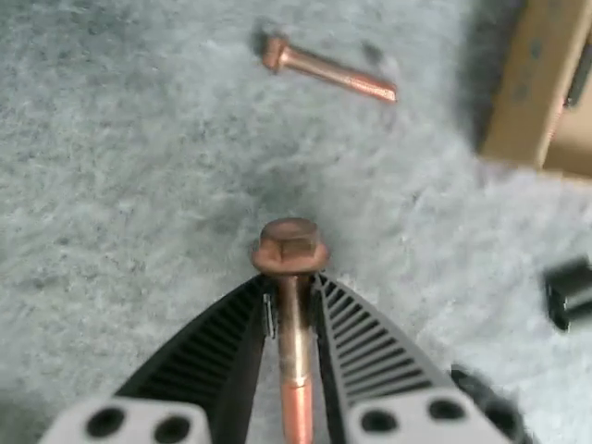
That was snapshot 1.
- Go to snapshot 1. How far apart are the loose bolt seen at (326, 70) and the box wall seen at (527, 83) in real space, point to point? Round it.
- 11 cm
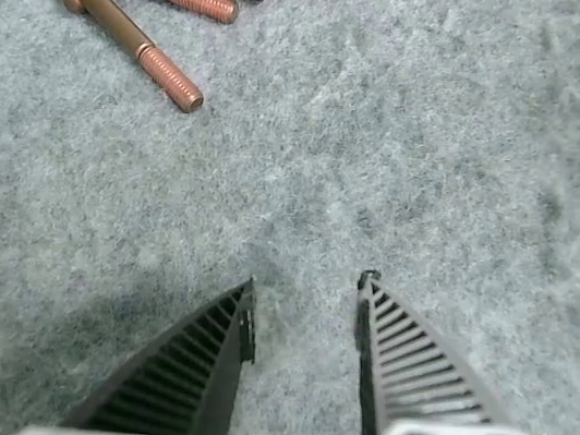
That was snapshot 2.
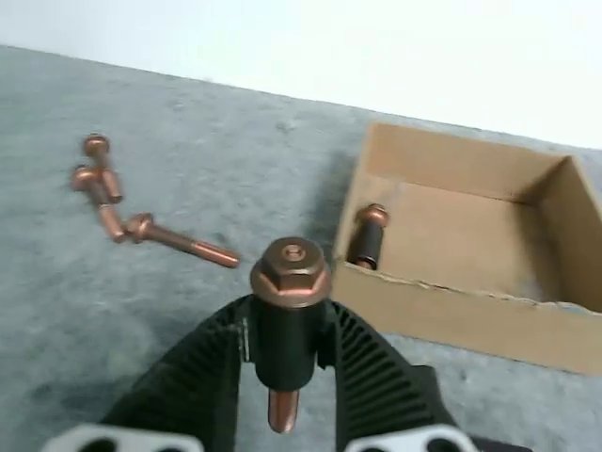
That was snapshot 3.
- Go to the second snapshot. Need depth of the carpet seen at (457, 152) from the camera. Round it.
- 17 cm
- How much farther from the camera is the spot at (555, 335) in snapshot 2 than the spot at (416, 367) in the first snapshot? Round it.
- 7 cm
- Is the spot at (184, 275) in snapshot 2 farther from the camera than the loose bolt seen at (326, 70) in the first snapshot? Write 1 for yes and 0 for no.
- 0
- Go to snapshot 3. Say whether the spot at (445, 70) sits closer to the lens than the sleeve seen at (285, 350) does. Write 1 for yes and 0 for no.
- 0
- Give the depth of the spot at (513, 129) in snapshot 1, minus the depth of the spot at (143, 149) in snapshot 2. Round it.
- 5 cm
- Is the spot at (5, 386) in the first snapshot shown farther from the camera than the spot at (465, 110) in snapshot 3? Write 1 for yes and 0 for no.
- 0
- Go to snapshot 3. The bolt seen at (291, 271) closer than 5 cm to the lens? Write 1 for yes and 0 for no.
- 0
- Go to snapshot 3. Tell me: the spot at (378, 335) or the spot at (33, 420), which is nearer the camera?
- the spot at (378, 335)
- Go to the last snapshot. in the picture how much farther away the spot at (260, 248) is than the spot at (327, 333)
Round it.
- 16 cm
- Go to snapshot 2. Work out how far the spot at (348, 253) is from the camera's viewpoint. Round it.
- 17 cm
